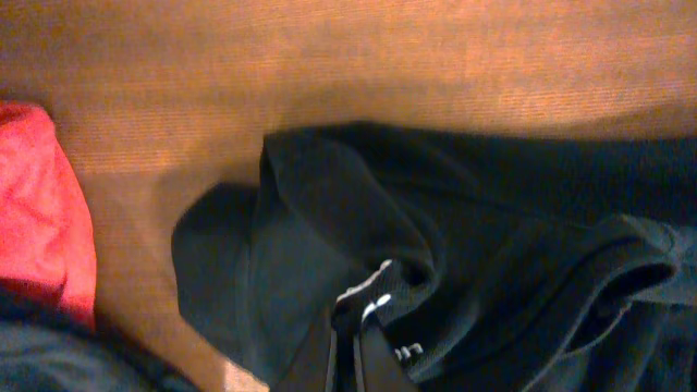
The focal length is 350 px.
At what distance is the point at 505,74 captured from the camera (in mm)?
233

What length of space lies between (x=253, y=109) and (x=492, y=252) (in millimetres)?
181

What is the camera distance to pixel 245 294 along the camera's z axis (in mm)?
198

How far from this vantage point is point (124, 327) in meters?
0.25

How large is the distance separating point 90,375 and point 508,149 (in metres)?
0.29

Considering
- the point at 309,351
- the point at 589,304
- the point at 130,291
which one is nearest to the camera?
the point at 309,351

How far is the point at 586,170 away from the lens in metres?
0.22

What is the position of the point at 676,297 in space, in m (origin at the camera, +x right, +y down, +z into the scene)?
(0.196, 0.061, 0.210)

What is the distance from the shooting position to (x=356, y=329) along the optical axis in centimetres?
7.7

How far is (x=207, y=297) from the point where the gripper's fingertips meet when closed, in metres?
0.14

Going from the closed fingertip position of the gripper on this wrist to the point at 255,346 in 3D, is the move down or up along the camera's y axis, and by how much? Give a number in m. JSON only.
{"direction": "down", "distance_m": 0.050}

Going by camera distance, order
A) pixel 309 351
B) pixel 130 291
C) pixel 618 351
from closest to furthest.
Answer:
pixel 309 351
pixel 618 351
pixel 130 291

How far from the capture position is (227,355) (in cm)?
21.2

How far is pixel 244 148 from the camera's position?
239 millimetres

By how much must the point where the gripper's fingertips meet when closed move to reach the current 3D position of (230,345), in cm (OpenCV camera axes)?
(-6.9, 5.3, 11.1)

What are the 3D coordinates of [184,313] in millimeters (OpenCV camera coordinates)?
(-100, 70, 212)

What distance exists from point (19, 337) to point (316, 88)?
0.22 meters

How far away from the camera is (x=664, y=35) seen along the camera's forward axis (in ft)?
0.76

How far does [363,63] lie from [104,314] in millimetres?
249

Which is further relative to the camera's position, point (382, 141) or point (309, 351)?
point (382, 141)

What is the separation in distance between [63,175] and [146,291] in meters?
0.09

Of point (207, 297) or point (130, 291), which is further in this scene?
point (130, 291)

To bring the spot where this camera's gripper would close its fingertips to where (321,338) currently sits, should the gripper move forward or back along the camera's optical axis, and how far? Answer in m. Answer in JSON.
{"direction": "back", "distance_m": 0.023}

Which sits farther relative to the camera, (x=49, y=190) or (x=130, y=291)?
(x=130, y=291)

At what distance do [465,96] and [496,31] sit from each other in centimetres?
4.7

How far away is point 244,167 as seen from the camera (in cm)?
23.9

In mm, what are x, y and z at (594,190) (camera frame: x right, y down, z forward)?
(154, -4, 221)
